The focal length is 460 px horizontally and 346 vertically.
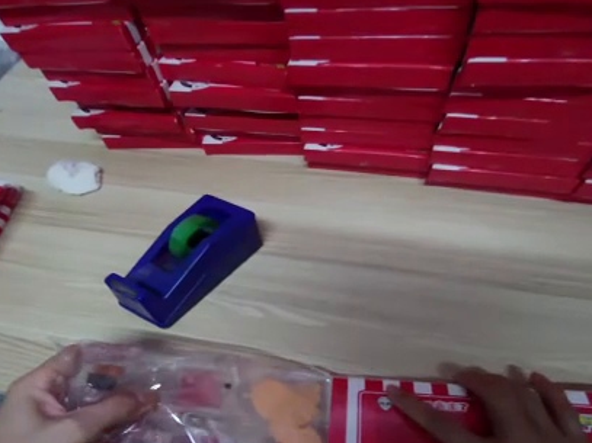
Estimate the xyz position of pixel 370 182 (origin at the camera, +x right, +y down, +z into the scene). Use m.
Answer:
(0.079, -0.052, 0.523)

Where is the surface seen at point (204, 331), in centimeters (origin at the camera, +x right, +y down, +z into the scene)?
(-8.2, 13.1, 39.4)

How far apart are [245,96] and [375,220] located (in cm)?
20.3

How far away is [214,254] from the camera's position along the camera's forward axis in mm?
400

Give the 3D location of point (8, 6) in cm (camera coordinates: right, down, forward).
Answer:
(-24.1, -23.4, 41.7)

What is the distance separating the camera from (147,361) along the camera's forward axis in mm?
319

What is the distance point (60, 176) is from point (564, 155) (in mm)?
511

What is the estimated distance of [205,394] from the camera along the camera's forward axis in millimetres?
299

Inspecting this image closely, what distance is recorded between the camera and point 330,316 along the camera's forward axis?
0.394 metres

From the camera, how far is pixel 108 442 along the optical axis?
0.256 metres

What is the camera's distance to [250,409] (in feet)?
0.992

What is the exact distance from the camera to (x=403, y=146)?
484 millimetres

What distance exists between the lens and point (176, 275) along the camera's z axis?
39.1 centimetres

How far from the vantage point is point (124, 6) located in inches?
16.36

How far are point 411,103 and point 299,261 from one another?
20.5cm

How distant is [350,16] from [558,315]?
13.59 inches

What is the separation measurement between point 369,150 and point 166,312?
0.956 feet
